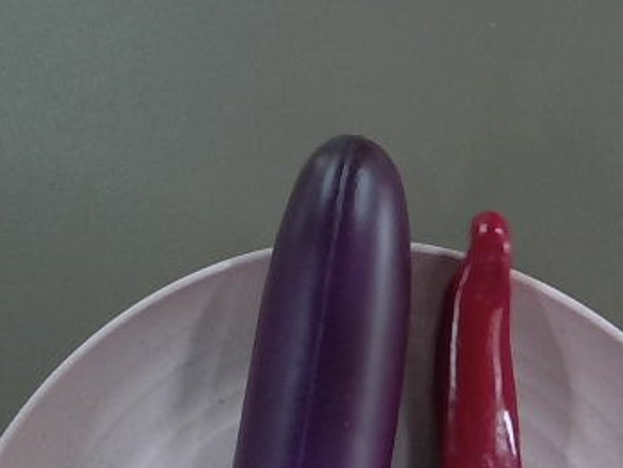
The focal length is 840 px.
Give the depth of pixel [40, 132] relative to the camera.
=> 312 millimetres.
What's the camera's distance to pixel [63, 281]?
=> 286 millimetres.
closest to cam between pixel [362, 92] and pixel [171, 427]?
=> Pixel [171, 427].
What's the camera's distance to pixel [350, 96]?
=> 296 millimetres.
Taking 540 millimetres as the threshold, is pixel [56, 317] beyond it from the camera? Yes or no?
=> No.
